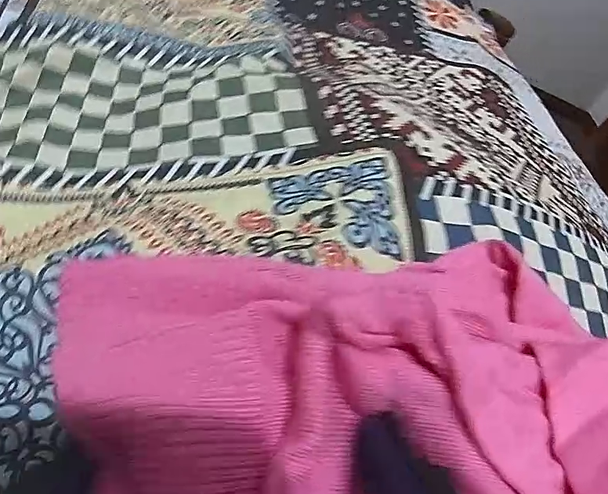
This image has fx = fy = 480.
- how far away is the pink garment at (314, 358) from the surface at (21, 262)
Answer in centimeters. Roughly is fine.
= 11
- Who's closer to the camera, the pink garment at (314, 358) or the surface at (113, 210)?
= pink garment at (314, 358)
- Identify the one closer to the camera: the surface at (7, 75) or the surface at (48, 324).
= surface at (48, 324)
- What's the camera depth reading for the surface at (21, 262) (centimeters)? Roughly is fine.
= 14
- how far away is the surface at (414, 315) from the camera in this shot
Answer in centimeters. Roughly is fine.
= 13
- Is the surface at (539, 47) nearer the camera than the surface at (139, 358) is?
= no
